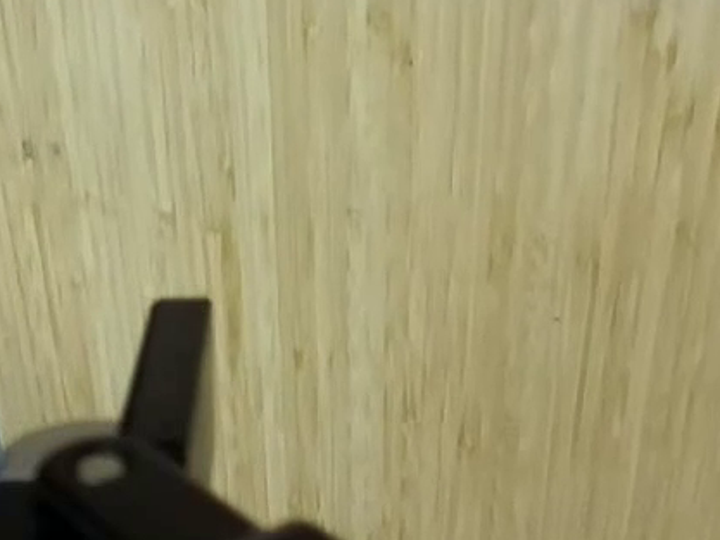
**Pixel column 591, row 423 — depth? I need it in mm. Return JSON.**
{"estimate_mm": 488}

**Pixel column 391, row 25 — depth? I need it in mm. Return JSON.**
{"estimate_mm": 418}

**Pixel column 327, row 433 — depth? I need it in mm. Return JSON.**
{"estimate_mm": 537}

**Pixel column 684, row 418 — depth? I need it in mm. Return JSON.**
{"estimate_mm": 475}

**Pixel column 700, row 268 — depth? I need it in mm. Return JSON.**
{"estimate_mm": 435}

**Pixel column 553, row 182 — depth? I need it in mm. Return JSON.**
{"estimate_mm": 433}

